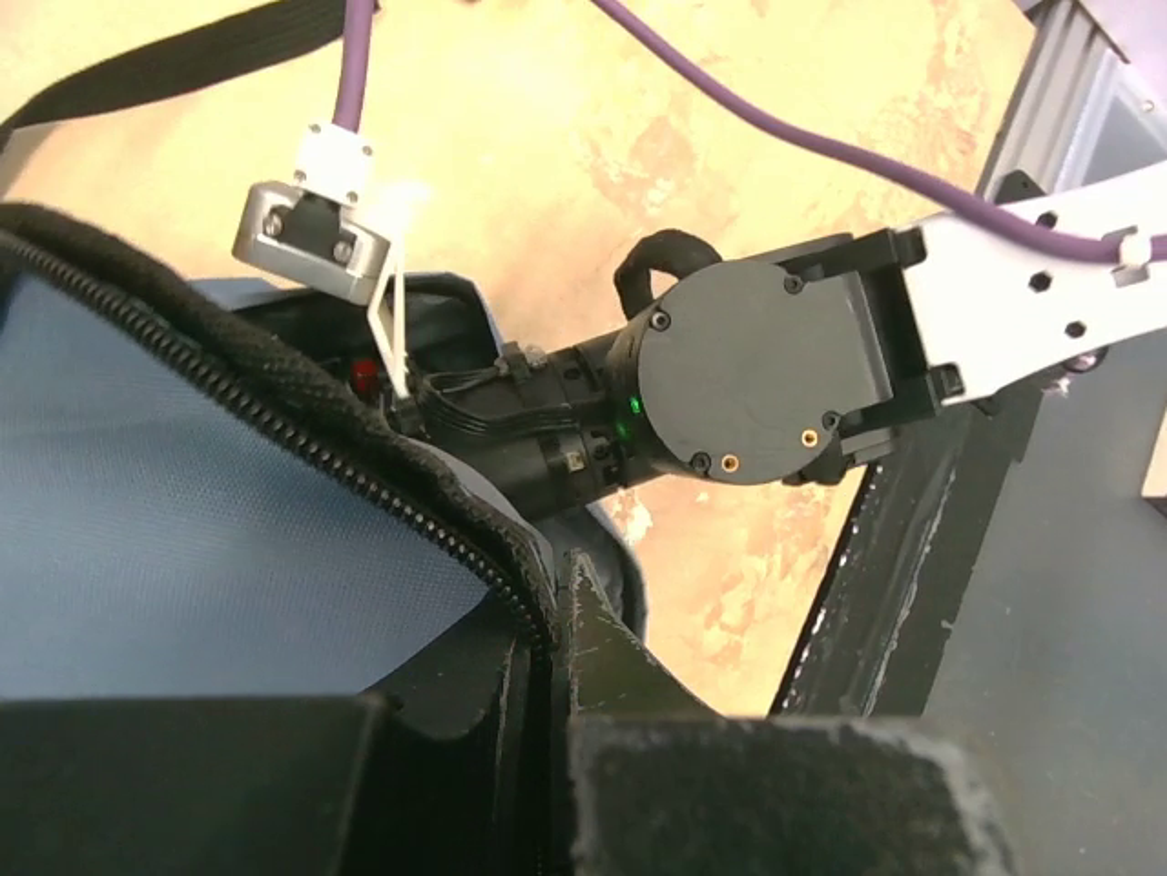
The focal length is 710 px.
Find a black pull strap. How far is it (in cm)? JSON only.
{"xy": [261, 37], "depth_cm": 35.6}
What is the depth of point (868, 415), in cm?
24.7
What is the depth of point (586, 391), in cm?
23.9
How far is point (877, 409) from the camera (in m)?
0.245
